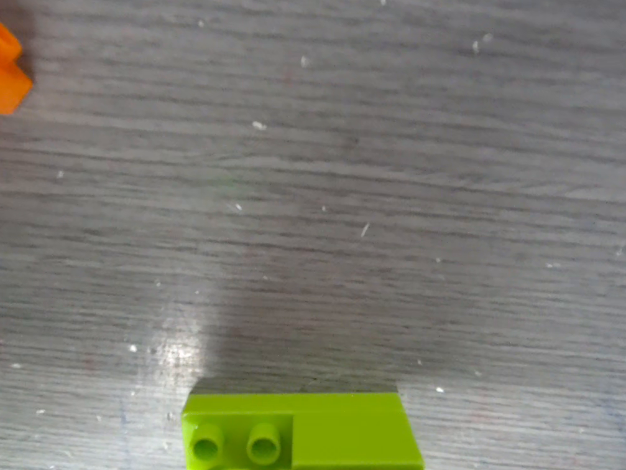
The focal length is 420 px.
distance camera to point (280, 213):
109 millimetres
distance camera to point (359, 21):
100 millimetres
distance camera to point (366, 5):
99 millimetres
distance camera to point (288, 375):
118 millimetres
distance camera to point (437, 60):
101 millimetres
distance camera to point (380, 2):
99 millimetres
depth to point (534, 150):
105 millimetres
